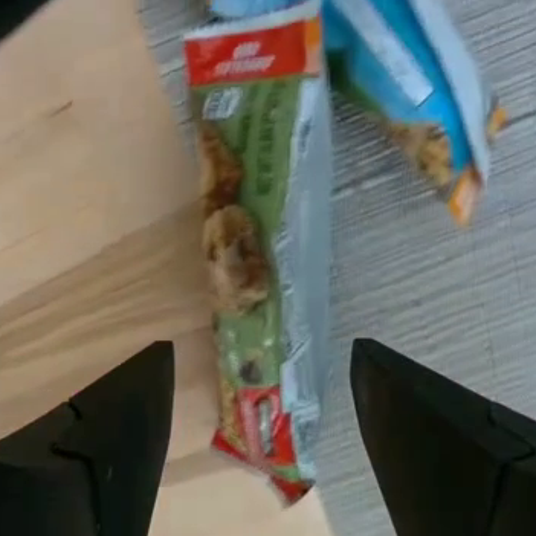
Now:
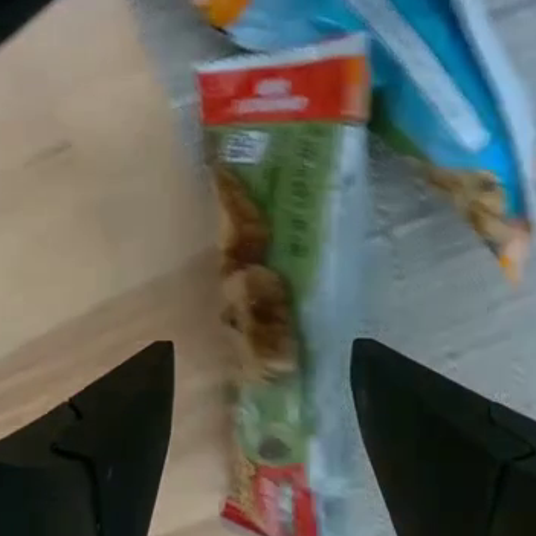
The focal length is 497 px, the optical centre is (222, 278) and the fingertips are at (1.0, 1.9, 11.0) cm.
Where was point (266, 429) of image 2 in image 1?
[244, 354]
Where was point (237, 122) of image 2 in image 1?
[217, 82]
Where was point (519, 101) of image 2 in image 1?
[463, 60]
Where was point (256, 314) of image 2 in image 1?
[232, 250]
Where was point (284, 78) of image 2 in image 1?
[255, 41]
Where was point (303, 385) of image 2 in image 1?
[275, 314]
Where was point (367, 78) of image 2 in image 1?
[322, 38]
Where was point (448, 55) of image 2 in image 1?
[393, 16]
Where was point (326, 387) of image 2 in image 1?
[296, 316]
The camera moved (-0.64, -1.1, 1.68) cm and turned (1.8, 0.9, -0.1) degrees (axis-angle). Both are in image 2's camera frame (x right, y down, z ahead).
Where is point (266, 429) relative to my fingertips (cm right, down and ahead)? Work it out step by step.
In image 1: (244, 354)
Lens distortion: small
With the camera's turn undone = (244, 354) rotated by (-1.8, -0.9, 0.1) degrees = (236, 370)
Disparity in y = 370 - 429 = -59 px
Pixels from centre = 370 - 278 = 92 px
Depth = (focal length · move down - pixels from centre · move ahead) / disparity = (497 · (-1.1) - 92 · 1.68) / (-59) = (-546.7 - 154.56) / (-59) = -701.26 / (-59) = 11.9 cm
Right of the camera = (x - centre x) · depth / focal length = (266 - 222) · 11.9 / 497 = 1.1 cm
Down from the camera = (y - centre y) · depth / focal length = (429 - 278) · 11.9 / 497 = 3.6 cm
From the fingertips = (right, down, depth) - fingertips = (1.1, 3.6, 11.9) - (1.0, 1.9, 11.0) = (0.1, 1.7, 0.9) cm
Would the fingertips close on that exact spot? no
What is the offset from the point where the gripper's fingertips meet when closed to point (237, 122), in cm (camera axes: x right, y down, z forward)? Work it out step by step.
In image 1: (217, 82)
Lens distortion: small
With the camera's turn undone = (217, 82) rotated by (-1.8, -0.9, 0.1) degrees = (210, 100)
Disparity in x = 210 - 237 = -27 px
Pixels from centre = 210 - 222 = -12 px
Depth = (focal length · move right - pixels from centre · move ahead) / disparity = (497 · (-0.64) - (-12) · 1.68) / (-27) = (-318.08 - (-20.16)) / (-27) = -297.92 / (-27) = 11.0 cm
Right of the camera = (x - centre x) · depth / focal length = (237 - 222) · 11.0 / 497 = 0.3 cm
Down from the camera = (y - centre y) · depth / focal length = (122 - 278) · 11.0 / 497 = -3.5 cm
From the fingertips = (right, down, depth) - fingertips = (0.3, -3.5, 11.0) - (1.0, 1.9, 11.0) = (-0.7, -5.4, 0.0) cm
Would the fingertips close on that exact spot? no
